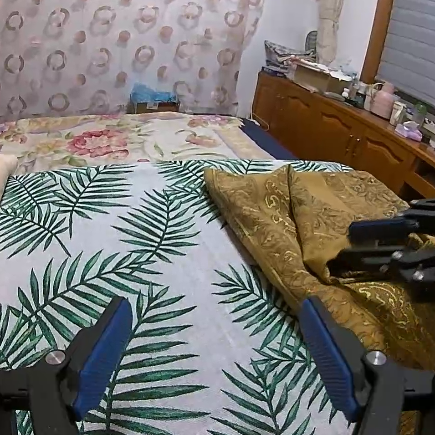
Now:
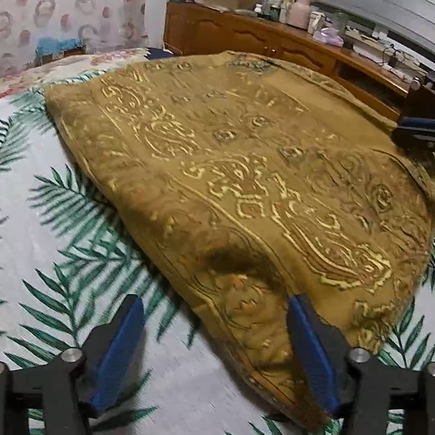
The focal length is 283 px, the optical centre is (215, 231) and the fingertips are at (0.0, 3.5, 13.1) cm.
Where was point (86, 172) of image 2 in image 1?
[274, 282]
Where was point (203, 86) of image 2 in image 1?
[341, 206]
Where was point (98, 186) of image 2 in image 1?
[286, 297]
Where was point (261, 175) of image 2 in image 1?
[403, 304]
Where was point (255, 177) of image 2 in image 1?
[400, 306]
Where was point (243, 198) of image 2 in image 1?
[397, 324]
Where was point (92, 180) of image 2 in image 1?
[280, 290]
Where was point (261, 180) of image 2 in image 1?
[403, 308]
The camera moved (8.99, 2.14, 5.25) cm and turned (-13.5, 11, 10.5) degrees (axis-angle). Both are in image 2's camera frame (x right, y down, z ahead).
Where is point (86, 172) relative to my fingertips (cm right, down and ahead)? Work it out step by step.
Same point in image 1: (274, 282)
Lens distortion: too large to triangulate
Depth by eye ≈ 16.9 cm
Right of the camera ≈ -8.5 cm
Down from the camera ≈ -3.9 cm
From the fingertips = (right, down, depth) − fingertips = (-8.5, -3.9, 16.9) − (0.0, 3.5, 13.1) = (-8.5, -7.4, 3.8) cm
Would the fingertips close on that exact spot? no
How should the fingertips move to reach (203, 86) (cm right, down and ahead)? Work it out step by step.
Same point in image 1: (341, 206)
Lens distortion: too large to triangulate
Depth by eye ≈ 29.1 cm
Right of the camera ≈ -1.4 cm
Down from the camera ≈ -16.6 cm
From the fingertips = (right, down, depth) − fingertips = (-1.4, -16.6, 29.1) − (0.0, 3.5, 13.1) = (-1.4, -20.1, 16.0) cm
Would the fingertips close on that exact spot? no
